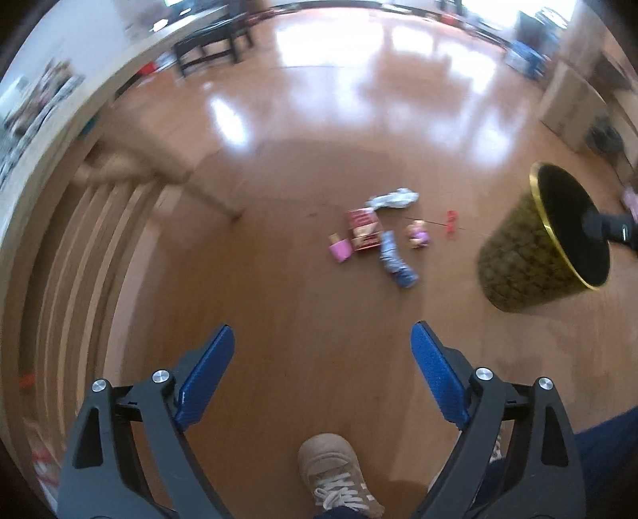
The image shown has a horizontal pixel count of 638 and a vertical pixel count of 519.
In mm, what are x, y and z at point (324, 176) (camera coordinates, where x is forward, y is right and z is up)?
(586, 10, 204)

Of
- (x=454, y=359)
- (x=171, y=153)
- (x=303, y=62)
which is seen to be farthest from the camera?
(x=303, y=62)

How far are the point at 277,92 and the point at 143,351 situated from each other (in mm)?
959

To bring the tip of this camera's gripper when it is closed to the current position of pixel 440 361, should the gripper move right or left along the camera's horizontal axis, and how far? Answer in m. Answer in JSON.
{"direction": "right", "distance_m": 0.048}

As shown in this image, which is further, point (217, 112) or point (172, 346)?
point (217, 112)

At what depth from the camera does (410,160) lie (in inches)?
23.40

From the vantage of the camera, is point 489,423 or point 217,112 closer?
point 489,423

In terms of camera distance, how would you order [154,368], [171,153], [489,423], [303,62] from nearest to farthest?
[489,423] → [171,153] → [154,368] → [303,62]

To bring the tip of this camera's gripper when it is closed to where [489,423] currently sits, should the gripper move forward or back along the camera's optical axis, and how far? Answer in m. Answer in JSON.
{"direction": "back", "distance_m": 0.083}

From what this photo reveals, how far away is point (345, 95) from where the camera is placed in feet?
2.414

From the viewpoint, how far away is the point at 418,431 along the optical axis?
35.5cm

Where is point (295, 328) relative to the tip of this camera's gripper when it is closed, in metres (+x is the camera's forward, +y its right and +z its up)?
(0.321, -0.048, -0.098)

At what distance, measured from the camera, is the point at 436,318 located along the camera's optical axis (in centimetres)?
43.9

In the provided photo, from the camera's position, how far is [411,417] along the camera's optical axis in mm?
368

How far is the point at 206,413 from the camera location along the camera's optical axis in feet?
1.275

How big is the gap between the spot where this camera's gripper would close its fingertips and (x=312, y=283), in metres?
0.354

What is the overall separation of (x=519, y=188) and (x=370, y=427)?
76.6cm

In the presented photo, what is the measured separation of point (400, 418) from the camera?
37.0cm

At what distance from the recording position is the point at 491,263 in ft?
1.337

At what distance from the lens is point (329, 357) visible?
0.427 m

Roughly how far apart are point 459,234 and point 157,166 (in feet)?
1.987

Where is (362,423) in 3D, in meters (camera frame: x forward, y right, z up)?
(0.374, 0.078, -0.302)

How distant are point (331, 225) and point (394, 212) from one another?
0.480 feet

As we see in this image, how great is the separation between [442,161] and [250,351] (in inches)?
26.63

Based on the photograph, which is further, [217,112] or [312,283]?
[217,112]

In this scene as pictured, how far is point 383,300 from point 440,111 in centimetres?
72.0

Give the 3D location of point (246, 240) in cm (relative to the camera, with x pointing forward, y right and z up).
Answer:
(53.1, -16.5, 4.1)
